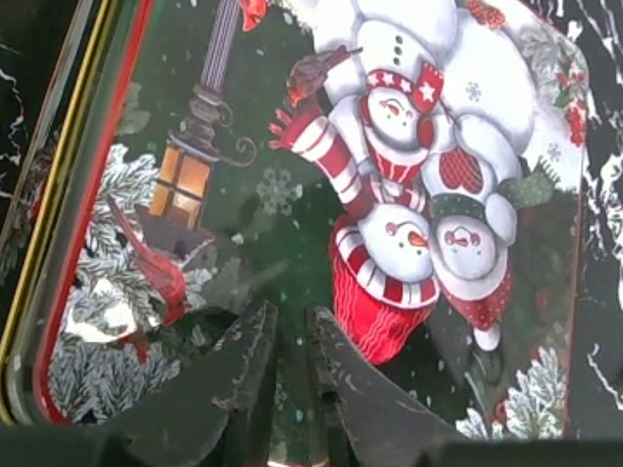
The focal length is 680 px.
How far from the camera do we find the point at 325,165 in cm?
17.2

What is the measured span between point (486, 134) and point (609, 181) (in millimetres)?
191

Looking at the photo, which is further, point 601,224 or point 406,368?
point 601,224

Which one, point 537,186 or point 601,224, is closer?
point 537,186

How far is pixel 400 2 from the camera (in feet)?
0.647

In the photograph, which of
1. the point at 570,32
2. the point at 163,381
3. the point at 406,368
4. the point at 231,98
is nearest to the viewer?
the point at 163,381

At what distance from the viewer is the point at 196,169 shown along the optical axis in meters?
0.148

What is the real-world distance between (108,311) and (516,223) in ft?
0.451

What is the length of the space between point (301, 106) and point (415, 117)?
41 millimetres

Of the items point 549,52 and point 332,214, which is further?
point 549,52

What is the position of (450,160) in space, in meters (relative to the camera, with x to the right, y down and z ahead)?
(0.041, -0.022, 0.202)

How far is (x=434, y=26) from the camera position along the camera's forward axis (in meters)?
0.205

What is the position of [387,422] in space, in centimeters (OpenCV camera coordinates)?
(0.9, 2.3, 8.4)

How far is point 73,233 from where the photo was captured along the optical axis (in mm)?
128

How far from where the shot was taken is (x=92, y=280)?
0.421 feet

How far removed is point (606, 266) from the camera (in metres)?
0.364

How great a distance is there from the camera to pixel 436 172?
19.7 centimetres

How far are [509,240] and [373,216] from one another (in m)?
0.057

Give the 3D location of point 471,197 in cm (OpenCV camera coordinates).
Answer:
(4.8, -1.1, 20.5)

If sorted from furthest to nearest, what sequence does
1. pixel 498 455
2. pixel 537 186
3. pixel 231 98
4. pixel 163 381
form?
pixel 537 186 → pixel 231 98 → pixel 163 381 → pixel 498 455

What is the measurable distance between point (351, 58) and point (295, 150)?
0.113 feet

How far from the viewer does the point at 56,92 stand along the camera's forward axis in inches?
7.06

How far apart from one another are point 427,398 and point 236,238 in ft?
0.234
